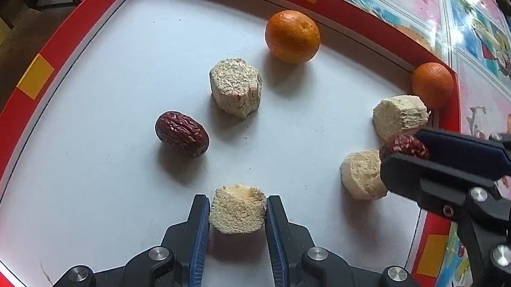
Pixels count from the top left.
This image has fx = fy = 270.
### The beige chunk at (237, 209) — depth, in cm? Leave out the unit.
11.7

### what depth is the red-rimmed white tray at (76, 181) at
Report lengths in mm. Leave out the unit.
132

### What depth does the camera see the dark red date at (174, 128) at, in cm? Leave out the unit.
12.5

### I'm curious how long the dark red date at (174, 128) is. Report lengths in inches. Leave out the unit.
1.1

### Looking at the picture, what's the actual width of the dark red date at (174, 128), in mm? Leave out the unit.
17

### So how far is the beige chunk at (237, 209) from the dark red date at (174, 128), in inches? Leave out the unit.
1.9

